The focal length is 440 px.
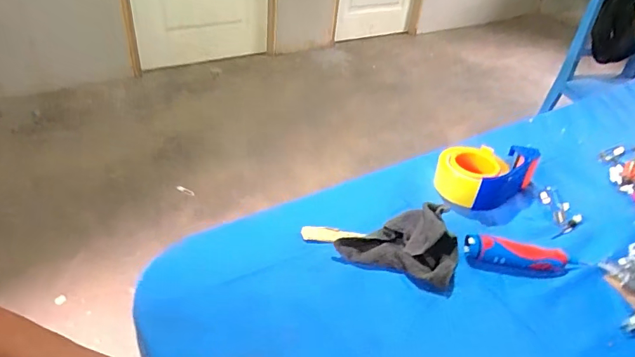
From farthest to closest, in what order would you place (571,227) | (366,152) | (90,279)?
(366,152), (90,279), (571,227)

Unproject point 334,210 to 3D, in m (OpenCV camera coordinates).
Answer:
(0.024, 0.046, 0.623)

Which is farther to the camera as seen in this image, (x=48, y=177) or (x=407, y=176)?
(x=48, y=177)

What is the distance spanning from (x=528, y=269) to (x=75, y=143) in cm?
168.7

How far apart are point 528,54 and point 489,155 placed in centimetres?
225.2

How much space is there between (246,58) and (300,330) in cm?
222.1

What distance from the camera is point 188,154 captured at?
1.832 metres

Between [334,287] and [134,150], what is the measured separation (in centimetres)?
140.4

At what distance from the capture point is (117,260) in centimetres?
130.2

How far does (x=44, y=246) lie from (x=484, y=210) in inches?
52.36

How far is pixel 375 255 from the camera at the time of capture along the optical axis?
54.9 centimetres

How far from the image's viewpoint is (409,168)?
0.691 metres

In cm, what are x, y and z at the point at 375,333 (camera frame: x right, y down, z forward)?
(6.3, 17.0, 47.7)

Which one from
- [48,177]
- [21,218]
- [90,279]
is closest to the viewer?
[90,279]

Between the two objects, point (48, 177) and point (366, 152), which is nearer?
point (48, 177)

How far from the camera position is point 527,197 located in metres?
0.686

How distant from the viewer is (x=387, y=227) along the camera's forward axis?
0.582 metres

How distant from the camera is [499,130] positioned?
87.2 centimetres

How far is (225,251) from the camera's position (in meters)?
0.535

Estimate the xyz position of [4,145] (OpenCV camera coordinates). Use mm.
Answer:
(-1200, -125, 1673)

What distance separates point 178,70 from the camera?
234.2 cm

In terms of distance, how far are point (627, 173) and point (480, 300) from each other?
1.431 feet

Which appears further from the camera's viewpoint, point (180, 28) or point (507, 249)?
point (180, 28)
